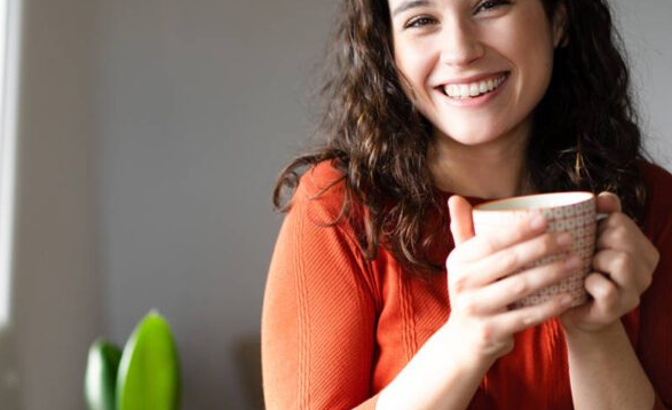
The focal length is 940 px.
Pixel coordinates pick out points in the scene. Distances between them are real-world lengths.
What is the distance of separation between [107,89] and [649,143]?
4.84 feet

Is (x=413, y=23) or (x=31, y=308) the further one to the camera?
(x=31, y=308)

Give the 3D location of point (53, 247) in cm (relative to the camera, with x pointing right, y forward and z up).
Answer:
(-68, 222, -10)

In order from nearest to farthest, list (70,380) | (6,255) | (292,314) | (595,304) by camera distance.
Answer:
(595,304) < (292,314) < (6,255) < (70,380)

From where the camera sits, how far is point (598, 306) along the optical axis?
83 centimetres

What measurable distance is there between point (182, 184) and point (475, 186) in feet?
5.04

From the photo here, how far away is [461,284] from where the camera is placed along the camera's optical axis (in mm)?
826

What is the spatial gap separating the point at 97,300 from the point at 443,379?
1.86 meters

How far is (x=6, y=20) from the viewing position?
6.24ft

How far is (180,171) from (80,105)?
33cm

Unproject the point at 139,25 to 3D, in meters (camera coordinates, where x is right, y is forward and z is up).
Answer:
(-0.55, 2.58, 0.50)

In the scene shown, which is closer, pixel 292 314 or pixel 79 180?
pixel 292 314

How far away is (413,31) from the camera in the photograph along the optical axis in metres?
1.12

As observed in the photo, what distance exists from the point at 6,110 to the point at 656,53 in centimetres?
167

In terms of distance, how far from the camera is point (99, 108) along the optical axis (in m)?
2.57

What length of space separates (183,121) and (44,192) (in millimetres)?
540

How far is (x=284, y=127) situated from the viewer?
2601 millimetres

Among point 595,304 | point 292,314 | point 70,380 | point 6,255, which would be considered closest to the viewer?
point 595,304

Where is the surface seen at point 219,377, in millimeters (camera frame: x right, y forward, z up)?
(-328, 2637, -484)

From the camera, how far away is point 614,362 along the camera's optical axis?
0.96 metres

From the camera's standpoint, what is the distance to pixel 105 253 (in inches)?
102

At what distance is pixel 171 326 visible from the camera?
2618mm

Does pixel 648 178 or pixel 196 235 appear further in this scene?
pixel 196 235
